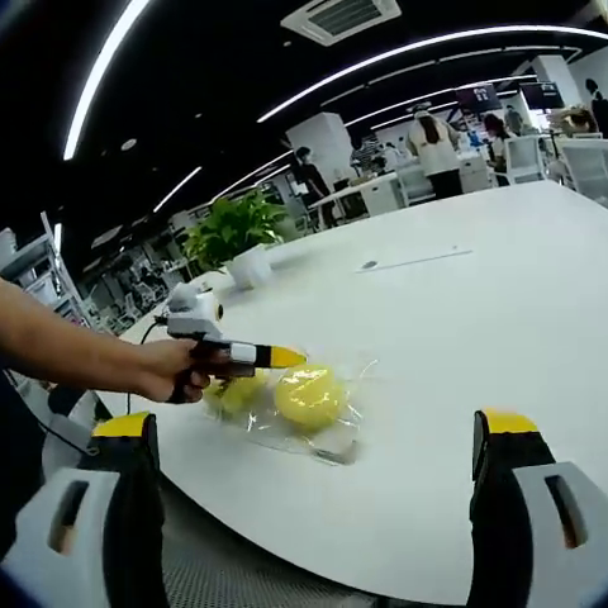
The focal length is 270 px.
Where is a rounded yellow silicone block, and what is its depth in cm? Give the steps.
Location: (309, 393)
Endpoints: (282, 377), (340, 413)
Apparent span = sqrt((340 - 282)^2 + (413 - 377)^2) = 68 px
Physical span: about 7.3 cm
Depth = focal length * physical span / apparent span = 270 * 7.3 / 68 = 29.0 cm
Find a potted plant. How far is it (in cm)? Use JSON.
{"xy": [231, 237], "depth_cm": 78.4}
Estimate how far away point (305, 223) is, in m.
4.134
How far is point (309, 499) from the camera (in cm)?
19.5
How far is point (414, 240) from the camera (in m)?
0.681
